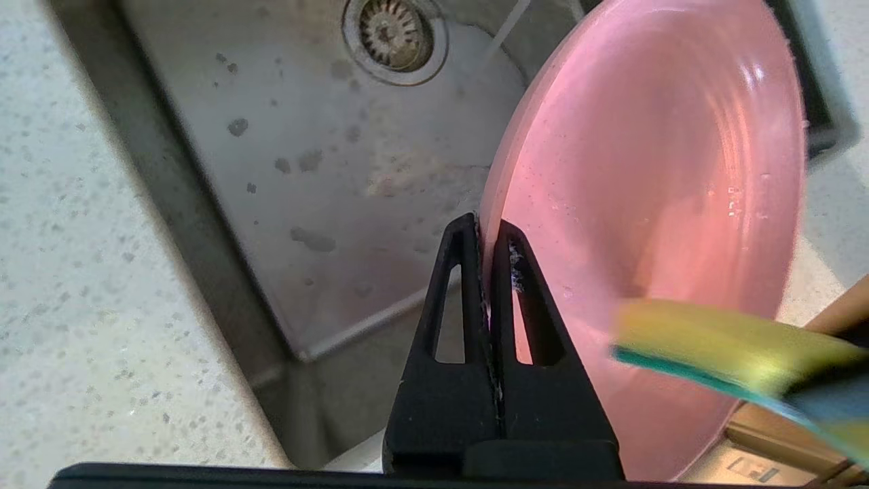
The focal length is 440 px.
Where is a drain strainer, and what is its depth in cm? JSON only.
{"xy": [394, 28], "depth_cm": 44.8}
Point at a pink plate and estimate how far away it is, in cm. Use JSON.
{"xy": [647, 177], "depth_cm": 18.1}
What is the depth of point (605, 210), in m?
0.17
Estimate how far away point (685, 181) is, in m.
0.19
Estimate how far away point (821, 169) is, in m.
0.37
